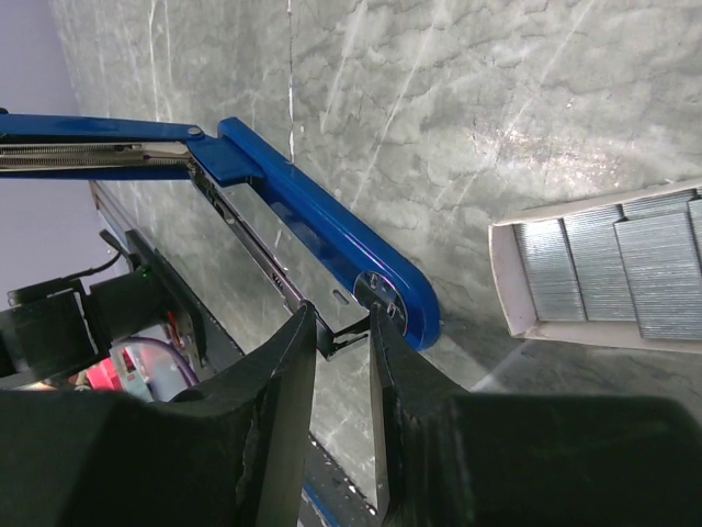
3D distance between the silvery magazine rail at pixel (258,247) and the staples at pixel (614,258): 129 millimetres
lens-to-staples at pixel (614,258) distance: 87 millimetres
the silvery magazine rail at pixel (258,247) observed depth: 177 millimetres
point (85,396)/point (591,101) farther from lens: point (591,101)
